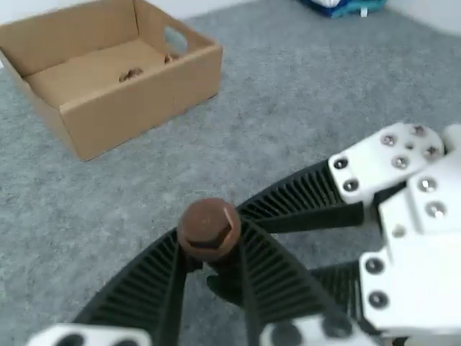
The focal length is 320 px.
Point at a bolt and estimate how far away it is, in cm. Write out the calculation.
Pixel: (208, 225)
Edge pixels: (209, 197), (209, 262)
Apparent size = 262 - 197 = 65 px
Real size: about 2.3 cm
Depth = focal length * real size / apparent size = 320 * 2.3 / 65 = 11.3 cm
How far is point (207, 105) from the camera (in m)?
0.377
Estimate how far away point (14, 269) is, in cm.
24.7
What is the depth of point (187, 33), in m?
0.422
